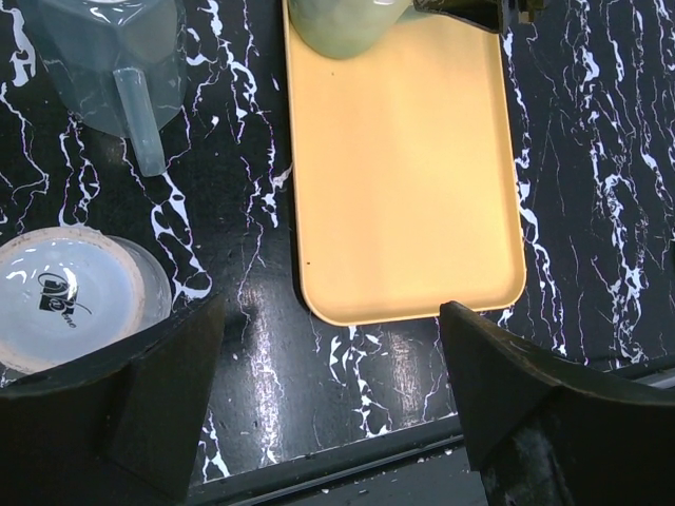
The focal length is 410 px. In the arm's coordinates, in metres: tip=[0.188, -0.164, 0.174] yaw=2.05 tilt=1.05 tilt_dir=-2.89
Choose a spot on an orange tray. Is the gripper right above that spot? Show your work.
Orange tray: at (404, 173)
Where the gripper would land: (249, 311)
Gap right in the picture ≈ 0.129 m
Gap up in the picture ≈ 0.123 m
Picture right, in the arm's axes = (cos(yaw), sin(yaw)) = (cos(2.05), sin(2.05)) = (-0.461, 0.887)
Picture up, in the arm's axes = (-sin(yaw), cos(yaw)) = (-0.887, -0.461)
Move = gap right × picture right + gap up × picture up = 0.129 × (-0.461, 0.887) + 0.123 × (-0.887, -0.461) = (-0.169, 0.058) m
Target = tip + move = (0.188, -0.164) + (-0.169, 0.058) = (0.019, -0.106) m
Length of the move = √((-0.169)² + 0.058²) = 0.179 m
Lined up (within 0.02 m)? 0.179 ≥ 0.02, so no
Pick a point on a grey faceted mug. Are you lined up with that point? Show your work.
Grey faceted mug: at (111, 53)
Where the gripper would land: (249, 311)
Gap right in the picture ≈ -0.090 m
Gap up in the picture ≈ 0.124 m
Picture right, in the arm's axes = (cos(yaw), sin(yaw)) = (cos(2.05), sin(2.05)) = (-0.461, 0.887)
Picture up, in the arm's axes = (-sin(yaw), cos(yaw)) = (-0.887, -0.461)
Move = gap right × picture right + gap up × picture up = -0.090 × (-0.461, 0.887) + 0.124 × (-0.887, -0.461) = (-0.068, -0.137) m
Target = tip + move = (0.188, -0.164) + (-0.068, -0.137) = (0.120, -0.301) m
Length of the move = √((-0.068)² + (-0.137)²) = 0.153 m
Lined up (within 0.02 m)? 0.153 ≥ 0.02, so no
